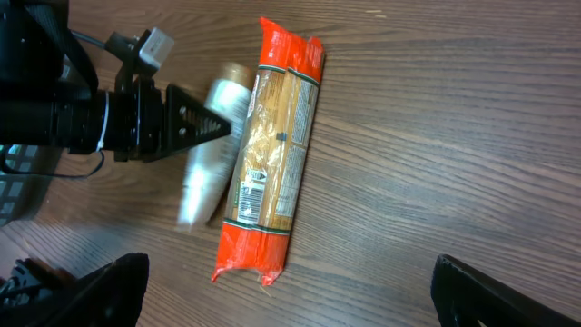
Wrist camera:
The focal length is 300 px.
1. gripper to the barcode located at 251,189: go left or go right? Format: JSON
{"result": "left"}
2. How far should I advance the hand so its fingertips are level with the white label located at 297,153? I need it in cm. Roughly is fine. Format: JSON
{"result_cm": 25}
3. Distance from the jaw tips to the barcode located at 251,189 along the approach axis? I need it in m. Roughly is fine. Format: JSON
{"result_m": 0.21}
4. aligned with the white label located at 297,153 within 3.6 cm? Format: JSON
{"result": false}
